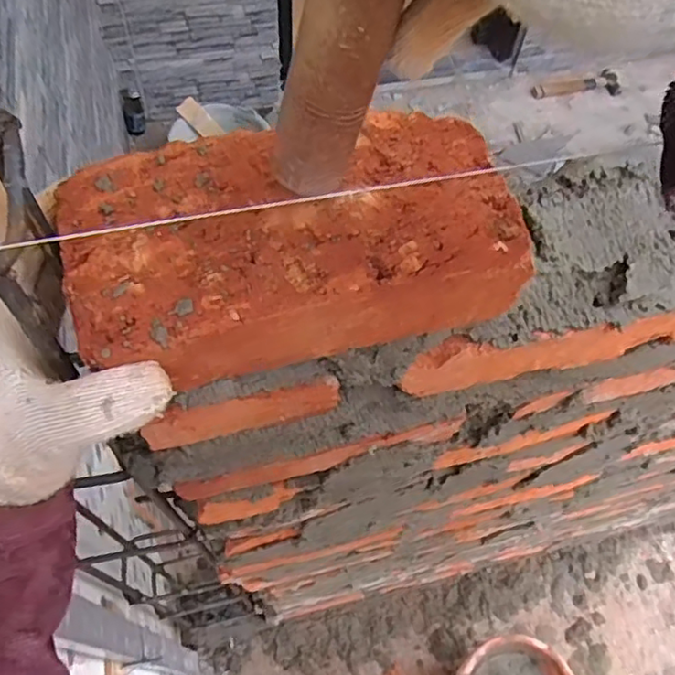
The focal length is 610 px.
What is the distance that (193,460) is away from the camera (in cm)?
35.1

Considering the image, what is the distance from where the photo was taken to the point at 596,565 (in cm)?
131.4

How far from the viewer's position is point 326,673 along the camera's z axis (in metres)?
1.174

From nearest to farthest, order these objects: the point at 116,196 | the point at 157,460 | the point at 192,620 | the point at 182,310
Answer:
the point at 182,310 → the point at 116,196 → the point at 157,460 → the point at 192,620

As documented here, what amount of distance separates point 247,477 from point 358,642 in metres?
0.970

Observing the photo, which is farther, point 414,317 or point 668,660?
point 668,660

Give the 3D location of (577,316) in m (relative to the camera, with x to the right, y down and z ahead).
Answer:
(0.130, -0.011, 0.332)

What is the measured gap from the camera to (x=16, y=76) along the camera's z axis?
29.13 inches

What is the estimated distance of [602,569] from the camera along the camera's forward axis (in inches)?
51.67

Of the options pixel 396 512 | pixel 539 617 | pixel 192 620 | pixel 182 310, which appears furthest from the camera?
pixel 539 617

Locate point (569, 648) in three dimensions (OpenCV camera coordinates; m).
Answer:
(0.464, 0.622, 1.231)

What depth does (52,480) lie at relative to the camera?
26.6cm

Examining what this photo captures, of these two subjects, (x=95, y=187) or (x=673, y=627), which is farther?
(x=673, y=627)

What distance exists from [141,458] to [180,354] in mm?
138

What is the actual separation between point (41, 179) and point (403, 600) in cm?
100.9

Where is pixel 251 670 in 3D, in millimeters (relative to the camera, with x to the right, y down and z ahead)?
(-167, 644, 1187)

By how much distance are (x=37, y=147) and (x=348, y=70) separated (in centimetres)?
71.8

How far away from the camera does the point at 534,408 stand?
41.9cm

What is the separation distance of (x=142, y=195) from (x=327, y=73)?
4.31 inches

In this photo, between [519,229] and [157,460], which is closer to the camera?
[519,229]

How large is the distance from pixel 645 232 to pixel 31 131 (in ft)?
2.413

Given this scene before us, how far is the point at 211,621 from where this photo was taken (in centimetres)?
114.5

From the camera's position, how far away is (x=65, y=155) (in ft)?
3.078
